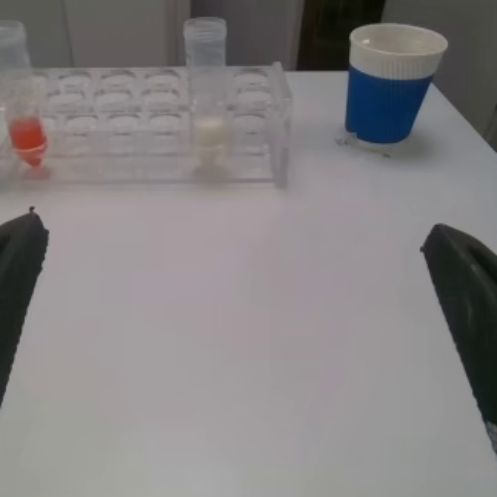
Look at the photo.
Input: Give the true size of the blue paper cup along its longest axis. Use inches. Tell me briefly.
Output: About 4.0 in.
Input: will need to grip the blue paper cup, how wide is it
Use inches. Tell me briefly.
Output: Best guess: 2.4 in.
